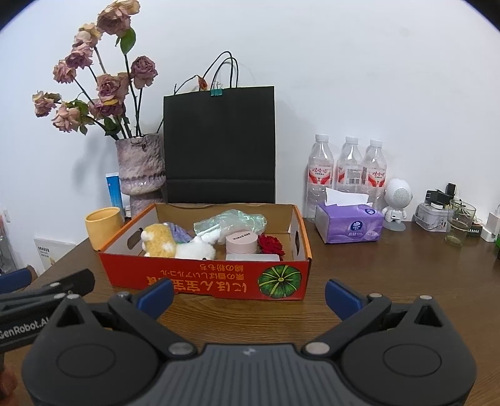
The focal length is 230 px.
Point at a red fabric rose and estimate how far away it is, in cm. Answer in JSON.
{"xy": [269, 244], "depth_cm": 39.7}
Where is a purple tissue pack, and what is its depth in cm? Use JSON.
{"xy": [358, 223], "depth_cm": 45.6}
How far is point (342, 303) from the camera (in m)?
0.11
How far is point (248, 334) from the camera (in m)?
0.27
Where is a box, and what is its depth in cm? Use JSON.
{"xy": [219, 278], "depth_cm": 31.3}
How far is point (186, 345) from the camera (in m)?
0.06
